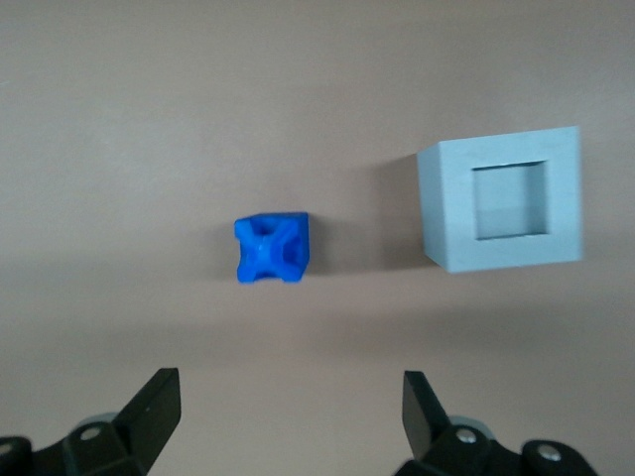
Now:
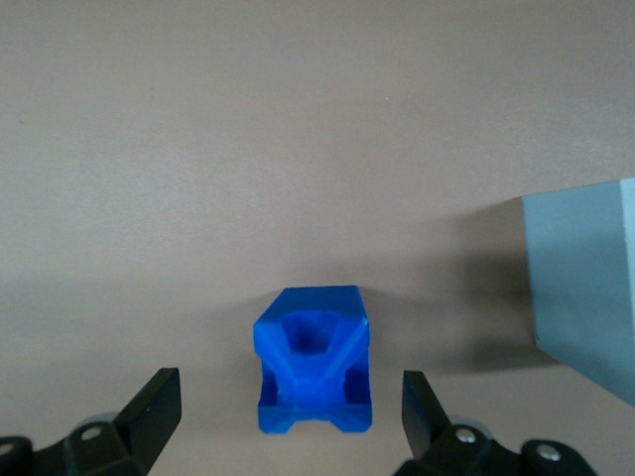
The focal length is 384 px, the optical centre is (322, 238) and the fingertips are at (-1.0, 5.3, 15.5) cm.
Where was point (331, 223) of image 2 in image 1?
[290, 170]
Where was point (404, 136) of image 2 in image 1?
[338, 110]
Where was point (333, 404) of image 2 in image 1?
[278, 262]
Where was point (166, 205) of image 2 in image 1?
[179, 157]
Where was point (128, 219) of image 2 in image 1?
[154, 166]
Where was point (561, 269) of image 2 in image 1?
[430, 199]
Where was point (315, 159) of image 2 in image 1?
[279, 126]
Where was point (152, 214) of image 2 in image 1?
[169, 163]
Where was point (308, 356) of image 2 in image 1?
[263, 236]
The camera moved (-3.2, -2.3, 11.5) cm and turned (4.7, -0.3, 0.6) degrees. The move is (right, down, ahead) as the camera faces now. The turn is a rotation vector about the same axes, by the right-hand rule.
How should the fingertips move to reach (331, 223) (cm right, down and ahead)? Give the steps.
In image 1: (290, 170)
Lens distortion: small
Corrected for the turn = (290, 170) rotated by (-4.7, 0.3, -0.6) degrees = (292, 202)
Shift in x = 292 - 331 = -39 px
Pixels from centre = 292 - 322 = -30 px
Depth = (focal length * move right - pixels from centre * move ahead) / shift = (384 * (-3.2) - (-30) * 11.5) / (-39) = (-1228.8 - (-345)) / (-39) = -883.8 / (-39) = 22.7 cm
Right of the camera = (x - centre x) * depth / focal length = (331 - 322) * 22.7 / 384 = 0.5 cm
Down from the camera = (y - centre y) * depth / focal length = (223 - 238) * 22.7 / 384 = -0.9 cm
Offset = (right, down, depth) - fingertips = (0.5, -0.9, 22.7) - (-1.0, 5.3, 15.5) = (1.5, -6.2, 7.2) cm
Between the fingers? no
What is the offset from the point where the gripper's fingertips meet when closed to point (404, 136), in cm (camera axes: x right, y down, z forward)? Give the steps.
In image 1: (338, 110)
Lens distortion: small
Corrected for the turn = (338, 110) rotated by (-4.7, 0.3, -0.6) degrees = (338, 144)
Shift in x = 338 - 404 = -66 px
Pixels from centre = 338 - 322 = 16 px
Depth = (focal length * move right - pixels from centre * move ahead) / shift = (384 * (-3.2) - 16 * 11.5) / (-66) = (-1228.8 - 184) / (-66) = -1412.8 / (-66) = 21.4 cm
Right of the camera = (x - centre x) * depth / focal length = (404 - 322) * 21.4 / 384 = 4.6 cm
Down from the camera = (y - centre y) * depth / focal length = (136 - 238) * 21.4 / 384 = -5.7 cm
Offset = (right, down, depth) - fingertips = (4.6, -5.7, 21.4) - (-1.0, 5.3, 15.5) = (5.6, -11.0, 5.9) cm
Between the fingers? no
